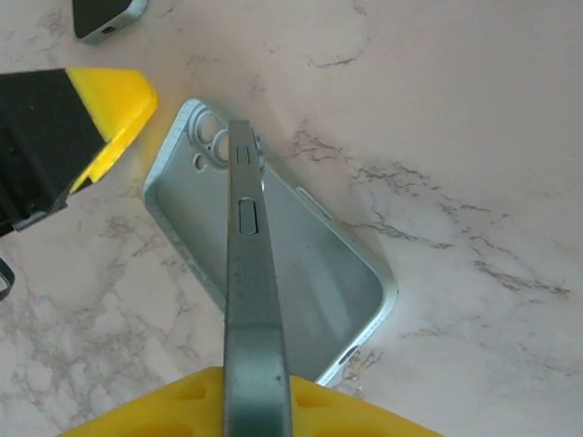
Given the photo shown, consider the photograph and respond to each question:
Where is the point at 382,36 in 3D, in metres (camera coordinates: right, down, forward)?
(0.037, -0.075, 0.206)

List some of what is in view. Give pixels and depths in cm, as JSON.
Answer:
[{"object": "dark phone", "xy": [251, 267], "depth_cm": 8.0}, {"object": "pale teal phone case", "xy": [323, 267], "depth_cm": 21.9}]

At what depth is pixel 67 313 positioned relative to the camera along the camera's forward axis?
0.34m

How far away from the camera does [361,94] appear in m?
0.21

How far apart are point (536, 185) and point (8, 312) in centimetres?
40.0

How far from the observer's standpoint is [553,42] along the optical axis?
0.17 m

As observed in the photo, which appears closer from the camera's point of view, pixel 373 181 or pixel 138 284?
pixel 373 181

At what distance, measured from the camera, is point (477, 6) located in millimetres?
185

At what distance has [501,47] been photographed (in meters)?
0.18

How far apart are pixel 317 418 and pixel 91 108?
178 millimetres

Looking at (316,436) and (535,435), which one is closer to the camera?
(316,436)

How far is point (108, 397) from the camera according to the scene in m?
0.31

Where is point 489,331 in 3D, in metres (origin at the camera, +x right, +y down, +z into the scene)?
(0.069, 0.039, 0.180)

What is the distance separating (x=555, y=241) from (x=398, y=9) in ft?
0.35

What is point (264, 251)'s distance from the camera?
84 mm

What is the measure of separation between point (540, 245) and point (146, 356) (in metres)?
0.22

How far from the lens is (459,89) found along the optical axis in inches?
7.40
